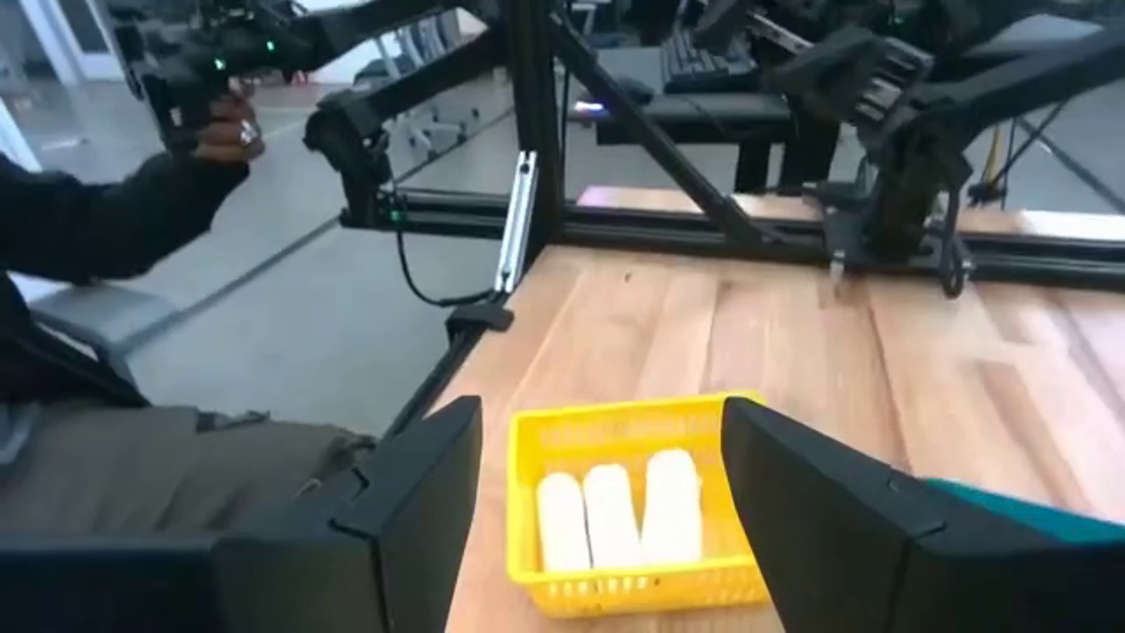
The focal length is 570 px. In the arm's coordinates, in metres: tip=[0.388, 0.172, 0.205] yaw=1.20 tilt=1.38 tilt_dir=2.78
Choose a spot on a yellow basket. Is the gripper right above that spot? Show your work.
Yellow basket: at (528, 461)
Where the gripper would land: below the picture
Error right in the picture ≈ -0.039 m
Error up in the picture ≈ 0.164 m
Picture right, in the arm's axes = (cos(yaw), sin(yaw)) = (cos(1.20), sin(1.20)) = (0.362, 0.932)
Picture up, in the arm's axes = (-sin(yaw), cos(yaw)) = (-0.932, 0.362)
Move = error right * picture right + error up * picture up = -0.039 * (0.362, 0.932) + 0.164 * (-0.932, 0.362) = (-0.167, 0.023) m
Goal = tip + move = (0.388, 0.172) + (-0.167, 0.023) = (0.221, 0.195) m
Length of the move = sqrt((-0.167)^2 + 0.023^2) = 0.169 m
Lined up (within 0.02 m)? 0.169 >= 0.02, so no
